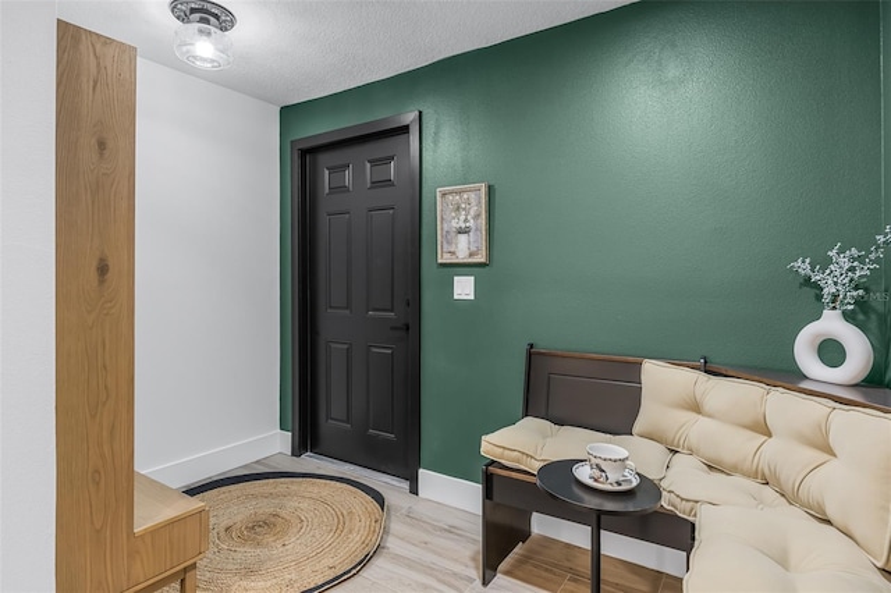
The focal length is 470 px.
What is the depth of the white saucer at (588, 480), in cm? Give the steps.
Opposite edges: (571, 471), (639, 482)
True span ≈ 22.0 cm
Span in the image = sqrt((639 - 571)^2 + (482 - 471)^2) = 69 px
Depth = focal length * true span / span in the image = 470 * 22.0 / 69 = 149.9 cm
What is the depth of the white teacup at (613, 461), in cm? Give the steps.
Opposite edges: (589, 467), (635, 467)
True span ≈ 14.7 cm
Span in the image = 635 - 589 = 46 px
Depth = focal length * true span / span in the image = 470 * 14.7 / 46 = 150.2 cm
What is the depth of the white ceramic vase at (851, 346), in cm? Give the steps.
Opposite edges: (792, 349), (873, 349)
True span ≈ 28.7 cm
Span in the image = 873 - 792 = 81 px
Depth = focal length * true span / span in the image = 470 * 28.7 / 81 = 166.5 cm
